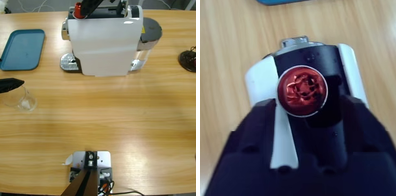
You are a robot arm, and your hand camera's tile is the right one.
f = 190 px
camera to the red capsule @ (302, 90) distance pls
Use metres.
0.12 m.
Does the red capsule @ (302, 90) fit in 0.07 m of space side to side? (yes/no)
Yes.
